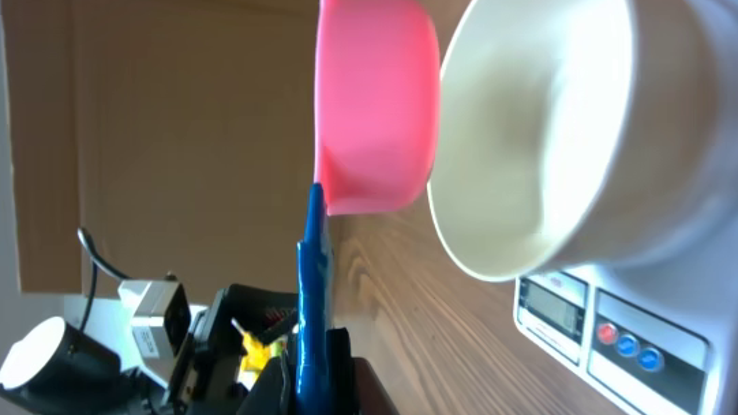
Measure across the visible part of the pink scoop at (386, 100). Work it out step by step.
Real span ≈ 3.4 cm
Opposite edges: (315, 100), (438, 100)
Span in the image = 438 - 315 = 123 px
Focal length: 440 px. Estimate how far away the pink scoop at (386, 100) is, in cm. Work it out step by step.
Distance from the camera = focal length · real span / span in the image = 440 · 3.4 / 123 = 12.2 cm
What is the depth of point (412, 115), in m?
0.122
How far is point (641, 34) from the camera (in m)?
0.148
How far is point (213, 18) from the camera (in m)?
0.903
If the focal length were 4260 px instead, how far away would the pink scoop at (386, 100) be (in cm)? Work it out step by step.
Distance from the camera = focal length · real span / span in the image = 4260 · 3.4 / 123 = 117.8 cm
